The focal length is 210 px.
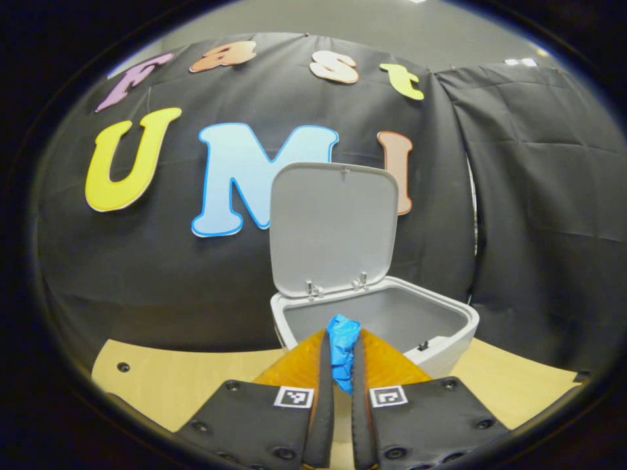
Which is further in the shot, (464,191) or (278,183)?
(464,191)

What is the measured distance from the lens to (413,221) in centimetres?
68.9

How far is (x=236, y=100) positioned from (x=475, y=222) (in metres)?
1.04

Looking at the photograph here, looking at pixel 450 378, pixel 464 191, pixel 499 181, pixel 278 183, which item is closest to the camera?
pixel 450 378

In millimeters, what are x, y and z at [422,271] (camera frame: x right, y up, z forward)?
(414, -157, 712)

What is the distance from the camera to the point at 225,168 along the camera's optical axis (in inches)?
18.72

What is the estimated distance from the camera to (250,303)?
0.53 m

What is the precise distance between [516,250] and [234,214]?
3.147 feet

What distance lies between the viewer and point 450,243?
2.333 feet

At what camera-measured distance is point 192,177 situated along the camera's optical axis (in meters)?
0.46

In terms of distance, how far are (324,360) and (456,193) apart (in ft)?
2.95

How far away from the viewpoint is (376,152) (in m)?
0.63

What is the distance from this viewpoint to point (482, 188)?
0.66 metres

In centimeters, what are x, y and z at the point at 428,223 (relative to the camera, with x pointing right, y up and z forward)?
(43.3, 5.3, 70.7)

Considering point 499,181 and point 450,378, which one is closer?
point 450,378

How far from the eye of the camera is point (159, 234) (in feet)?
1.44

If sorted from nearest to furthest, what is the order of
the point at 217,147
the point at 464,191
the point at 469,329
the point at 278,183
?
the point at 469,329 < the point at 278,183 < the point at 217,147 < the point at 464,191

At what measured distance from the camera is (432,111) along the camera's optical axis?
2.334 ft

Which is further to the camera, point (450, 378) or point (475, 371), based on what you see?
point (475, 371)

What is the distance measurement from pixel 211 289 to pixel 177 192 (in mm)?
300

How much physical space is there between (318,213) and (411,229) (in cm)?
51.7

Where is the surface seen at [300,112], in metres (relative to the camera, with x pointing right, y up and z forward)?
(-0.052, 0.419, 0.532)

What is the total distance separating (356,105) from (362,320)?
2.421 ft
